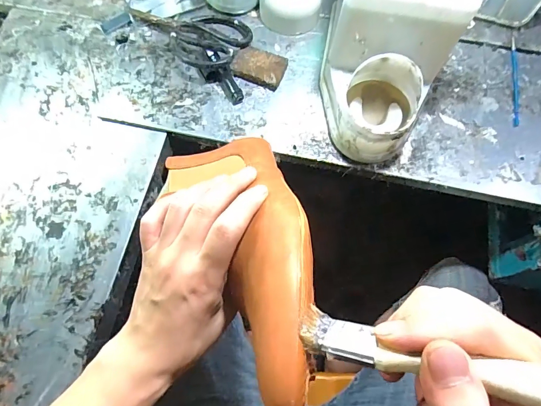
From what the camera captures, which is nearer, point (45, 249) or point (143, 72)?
point (45, 249)

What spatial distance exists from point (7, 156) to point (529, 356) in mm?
560

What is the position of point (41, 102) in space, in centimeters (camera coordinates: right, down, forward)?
(-31.4, -13.8, 48.2)

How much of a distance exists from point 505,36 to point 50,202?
68.2cm

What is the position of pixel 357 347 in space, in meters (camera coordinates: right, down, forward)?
(0.047, 0.078, 0.190)

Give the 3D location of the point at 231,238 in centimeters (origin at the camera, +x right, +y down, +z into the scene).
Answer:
(-2.8, 2.5, 24.9)

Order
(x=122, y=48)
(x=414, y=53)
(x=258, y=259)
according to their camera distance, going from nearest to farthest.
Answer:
1. (x=258, y=259)
2. (x=414, y=53)
3. (x=122, y=48)

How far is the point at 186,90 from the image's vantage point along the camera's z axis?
1.588 ft

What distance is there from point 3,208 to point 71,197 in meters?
0.082

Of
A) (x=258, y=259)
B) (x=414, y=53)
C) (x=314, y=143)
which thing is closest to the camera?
(x=258, y=259)

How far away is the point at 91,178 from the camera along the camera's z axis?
17.43 inches

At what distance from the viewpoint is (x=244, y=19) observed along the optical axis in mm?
529

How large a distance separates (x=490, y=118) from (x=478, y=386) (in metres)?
0.434

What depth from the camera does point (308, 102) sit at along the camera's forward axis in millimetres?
484

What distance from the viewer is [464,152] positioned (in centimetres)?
46.4

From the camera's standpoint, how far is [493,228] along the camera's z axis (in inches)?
22.89

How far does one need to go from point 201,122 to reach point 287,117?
0.380 feet

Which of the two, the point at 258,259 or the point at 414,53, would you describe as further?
the point at 414,53

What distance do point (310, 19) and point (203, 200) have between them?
381mm

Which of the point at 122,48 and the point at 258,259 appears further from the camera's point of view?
the point at 122,48

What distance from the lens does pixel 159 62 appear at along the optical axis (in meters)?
0.498

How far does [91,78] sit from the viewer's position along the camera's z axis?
0.496 m

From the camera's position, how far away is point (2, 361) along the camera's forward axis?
372 mm
